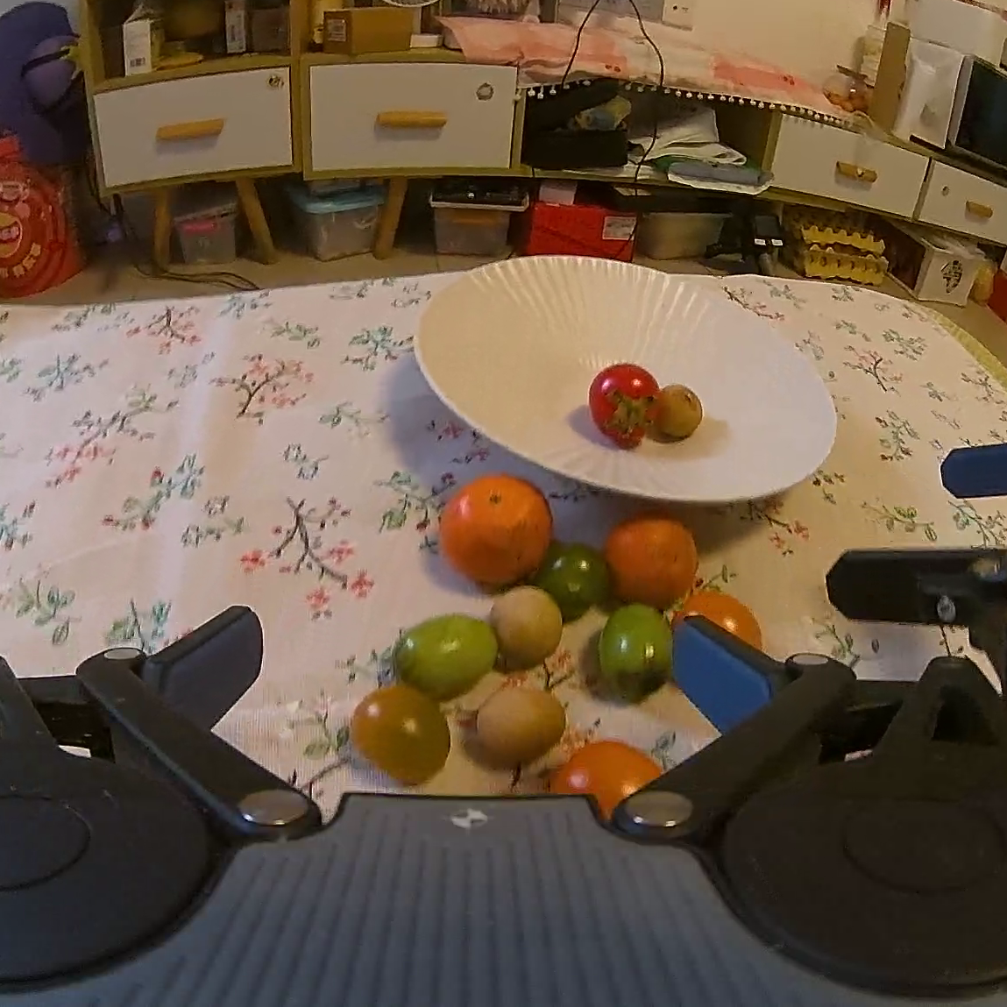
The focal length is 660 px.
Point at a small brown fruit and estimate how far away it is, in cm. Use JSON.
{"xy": [677, 414], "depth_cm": 30.6}
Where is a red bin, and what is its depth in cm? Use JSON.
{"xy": [19, 228], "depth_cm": 101.8}
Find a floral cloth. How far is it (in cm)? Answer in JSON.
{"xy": [120, 447], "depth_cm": 29.4}
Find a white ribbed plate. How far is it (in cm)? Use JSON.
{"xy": [514, 324], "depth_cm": 35.1}
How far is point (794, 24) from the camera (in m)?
1.16
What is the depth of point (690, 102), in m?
1.12
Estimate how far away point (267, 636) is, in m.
0.23
